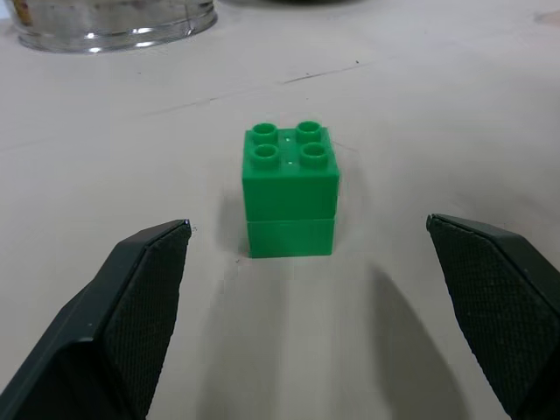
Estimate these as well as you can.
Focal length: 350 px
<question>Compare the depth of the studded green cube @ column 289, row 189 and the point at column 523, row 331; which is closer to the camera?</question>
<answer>That would be the point at column 523, row 331.</answer>
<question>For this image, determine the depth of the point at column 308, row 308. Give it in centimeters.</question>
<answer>Roughly 11.7 cm from the viewpoint.</answer>
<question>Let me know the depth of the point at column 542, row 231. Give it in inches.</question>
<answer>It's about 5.5 in away.</answer>
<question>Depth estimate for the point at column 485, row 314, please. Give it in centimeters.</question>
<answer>Somewhere near 7.5 cm.</answer>
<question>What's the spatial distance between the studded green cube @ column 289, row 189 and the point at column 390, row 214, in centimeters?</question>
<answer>Straight line: 6.2 cm.</answer>
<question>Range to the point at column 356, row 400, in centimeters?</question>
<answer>I'd estimate 9.4 cm.</answer>
